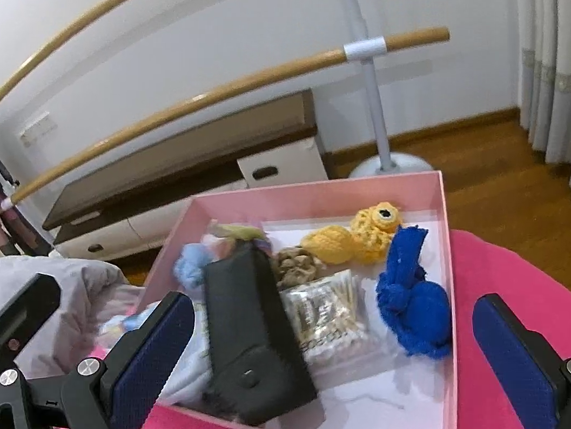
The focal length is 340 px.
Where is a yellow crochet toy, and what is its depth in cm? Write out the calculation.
Pixel: (366, 241)
Edge pixels: (319, 258), (401, 221)
Size in pixels = √((401 − 319)² + (258 − 221)²) = 90 px
Physical size ≈ 7.5 cm
Depth = focal length × physical size / size in pixels = 340 × 7.5 / 90 = 28.3 cm
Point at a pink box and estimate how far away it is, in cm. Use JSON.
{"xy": [405, 407], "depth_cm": 19.2}
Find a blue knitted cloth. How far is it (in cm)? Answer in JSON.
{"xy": [414, 307], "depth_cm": 20.2}
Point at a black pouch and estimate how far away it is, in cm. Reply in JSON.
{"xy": [261, 378], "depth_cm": 18.9}
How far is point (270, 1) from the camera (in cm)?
102.8
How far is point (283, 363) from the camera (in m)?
0.196
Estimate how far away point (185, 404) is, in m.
0.190
